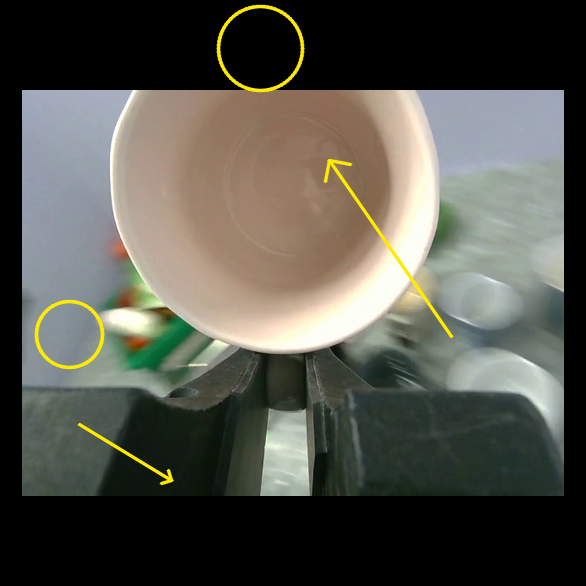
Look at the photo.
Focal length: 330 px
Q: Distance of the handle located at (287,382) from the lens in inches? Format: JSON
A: {"value_in": 4.7}
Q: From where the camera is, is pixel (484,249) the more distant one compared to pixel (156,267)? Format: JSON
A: {"value": true}
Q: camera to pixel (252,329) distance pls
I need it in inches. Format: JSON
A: {"value_in": 4.1}
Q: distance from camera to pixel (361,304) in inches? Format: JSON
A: {"value_in": 3.9}
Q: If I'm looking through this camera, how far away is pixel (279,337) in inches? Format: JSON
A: {"value_in": 4.0}
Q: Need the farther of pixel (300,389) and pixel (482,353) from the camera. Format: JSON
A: {"value": "pixel (482,353)"}
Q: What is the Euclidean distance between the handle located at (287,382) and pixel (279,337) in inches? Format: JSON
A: {"value_in": 1.0}
